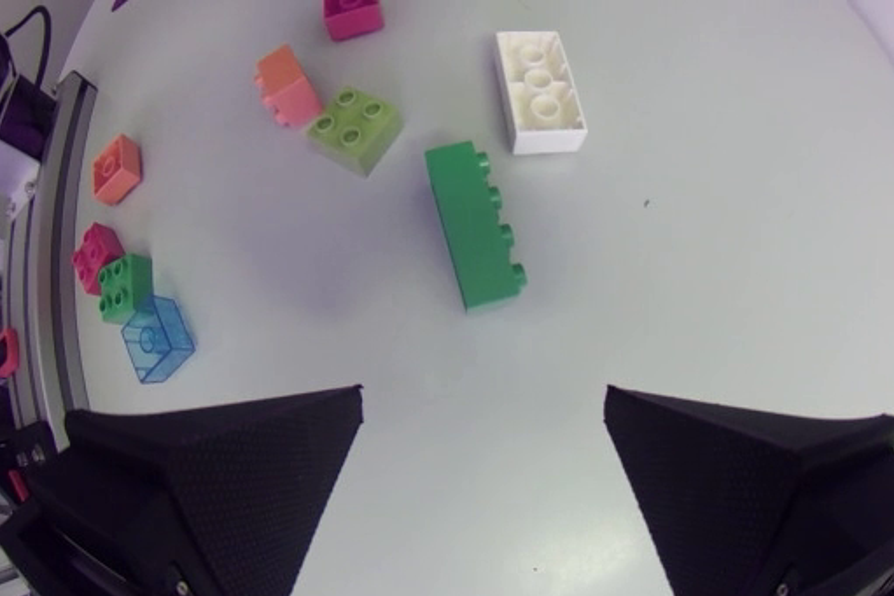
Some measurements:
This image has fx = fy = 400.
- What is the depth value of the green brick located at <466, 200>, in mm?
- About 142 mm from the camera.
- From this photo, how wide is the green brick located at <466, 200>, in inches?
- The green brick located at <466, 200>: about 0.8 in.
